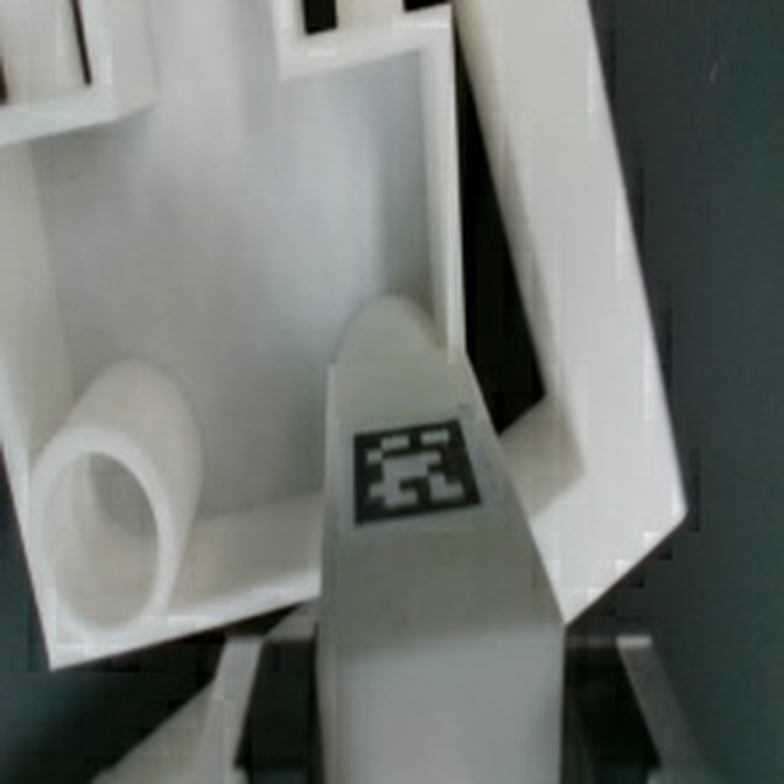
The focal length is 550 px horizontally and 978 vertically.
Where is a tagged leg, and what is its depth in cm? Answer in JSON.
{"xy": [418, 474], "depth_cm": 9.4}
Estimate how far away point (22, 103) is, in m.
0.112
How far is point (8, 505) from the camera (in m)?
0.151
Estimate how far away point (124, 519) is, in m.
0.149
